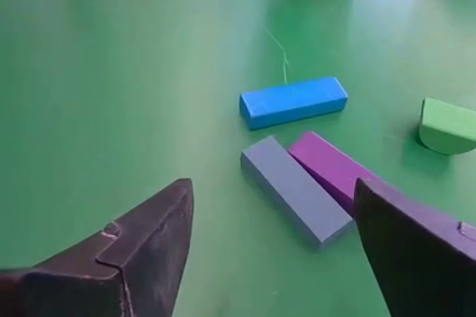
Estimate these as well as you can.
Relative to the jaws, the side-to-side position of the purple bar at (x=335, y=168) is 0.04 m right.
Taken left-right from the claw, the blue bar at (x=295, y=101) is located 0.02 m right.
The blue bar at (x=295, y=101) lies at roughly 0.25 m from the camera.
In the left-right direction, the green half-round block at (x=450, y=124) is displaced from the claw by 0.12 m right.
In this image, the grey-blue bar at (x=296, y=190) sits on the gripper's right.
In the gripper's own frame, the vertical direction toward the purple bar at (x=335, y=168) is down.
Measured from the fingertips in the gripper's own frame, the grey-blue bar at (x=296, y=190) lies 0.02 m right, 0.04 m down and 0.08 m forward.
